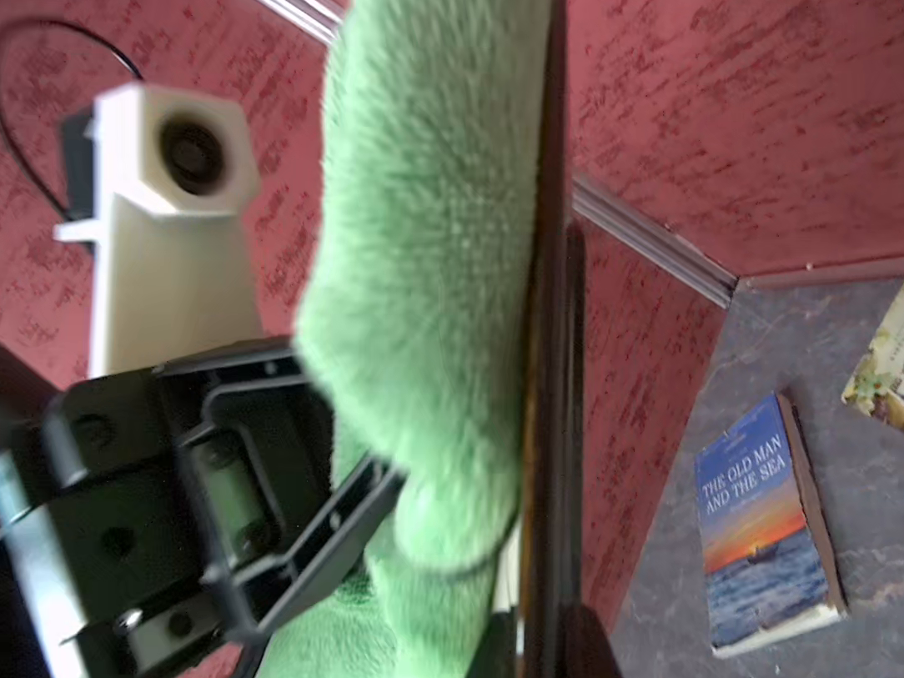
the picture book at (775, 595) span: 21cm
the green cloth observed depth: 8cm
